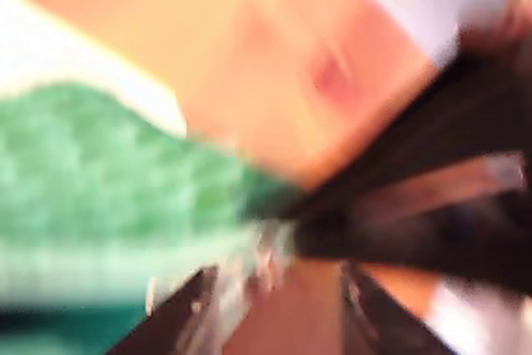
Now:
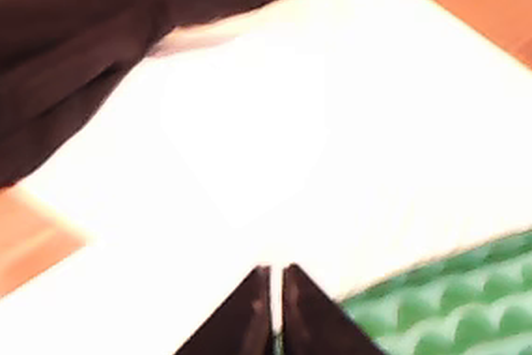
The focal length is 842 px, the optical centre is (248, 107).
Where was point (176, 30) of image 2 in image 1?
out of view
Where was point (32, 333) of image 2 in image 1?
out of view
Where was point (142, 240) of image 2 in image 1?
out of view
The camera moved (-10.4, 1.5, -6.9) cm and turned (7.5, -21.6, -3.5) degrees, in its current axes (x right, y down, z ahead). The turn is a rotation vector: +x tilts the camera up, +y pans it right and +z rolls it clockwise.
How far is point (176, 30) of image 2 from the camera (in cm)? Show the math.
In image 1: out of view, so can't triangulate
Estimated depth ≈ 34.6 cm
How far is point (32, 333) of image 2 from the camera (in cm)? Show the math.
In image 1: out of view, so can't triangulate
Estimated depth ≈ 28.5 cm
